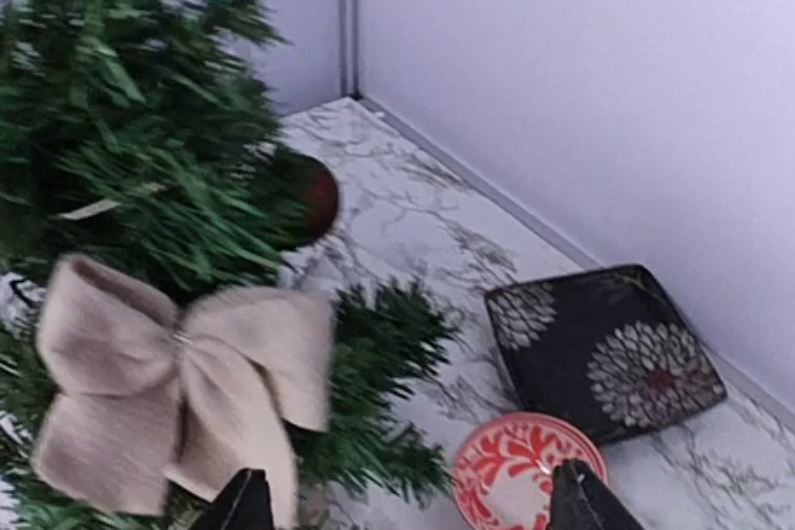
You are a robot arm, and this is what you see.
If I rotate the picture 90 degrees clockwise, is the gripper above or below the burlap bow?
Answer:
below
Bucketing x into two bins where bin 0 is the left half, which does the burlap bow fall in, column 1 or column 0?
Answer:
column 0
